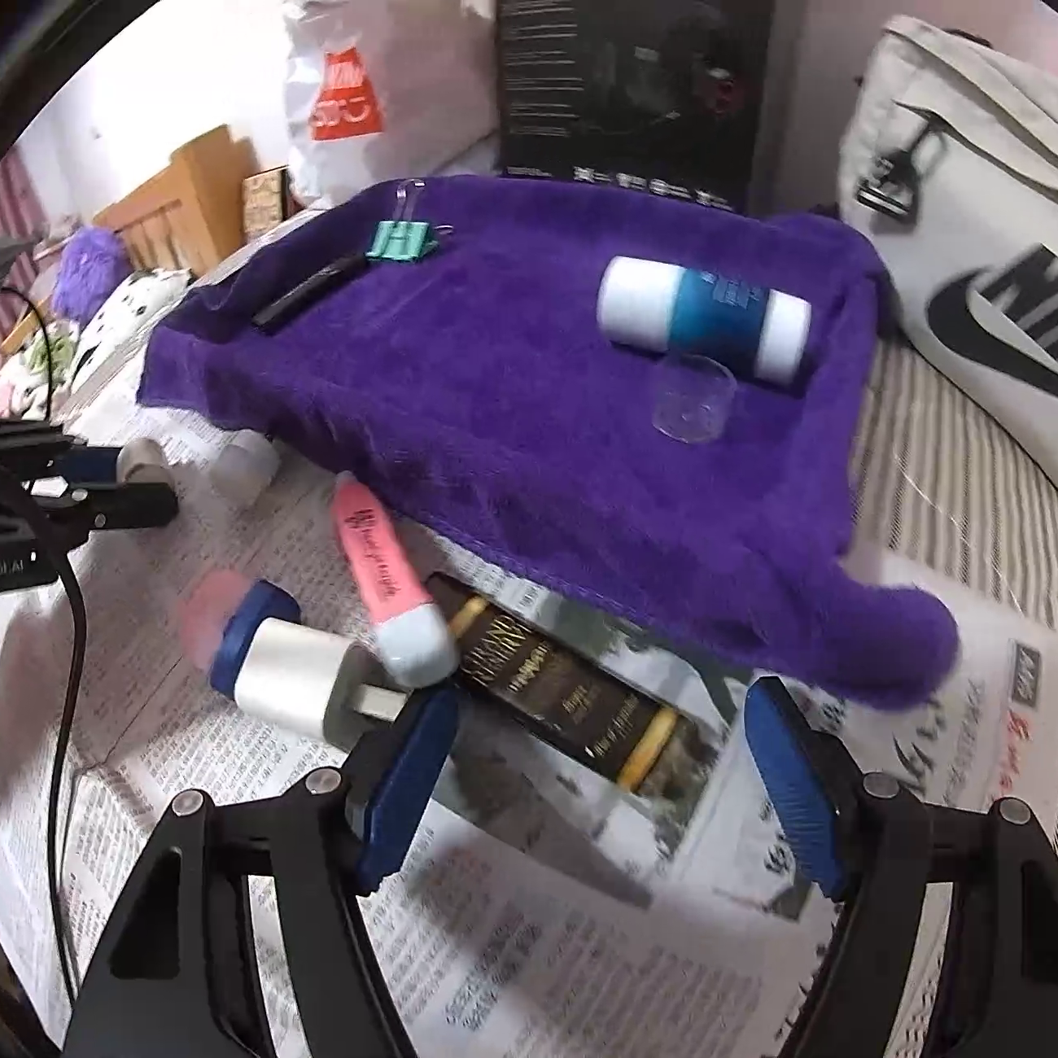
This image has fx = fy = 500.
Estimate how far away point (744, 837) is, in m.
0.10
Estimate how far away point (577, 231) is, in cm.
24.4
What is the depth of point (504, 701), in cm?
11.2
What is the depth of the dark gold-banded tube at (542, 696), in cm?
12.1
